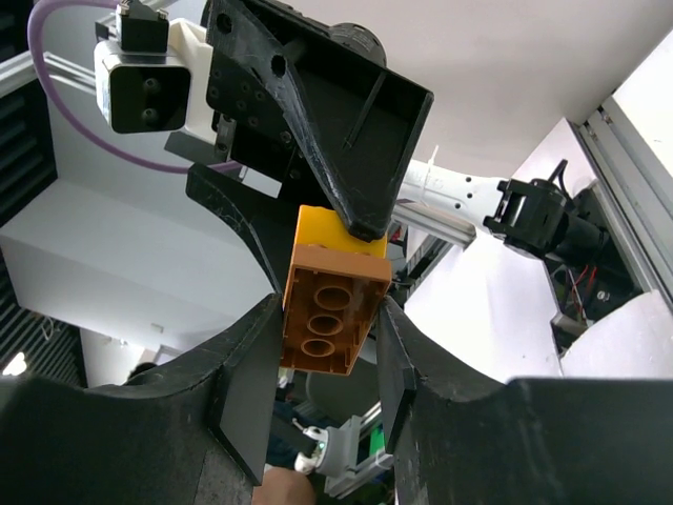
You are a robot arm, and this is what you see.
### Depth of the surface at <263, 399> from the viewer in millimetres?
108

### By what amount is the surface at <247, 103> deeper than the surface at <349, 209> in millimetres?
71

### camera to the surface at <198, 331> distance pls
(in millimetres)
3292

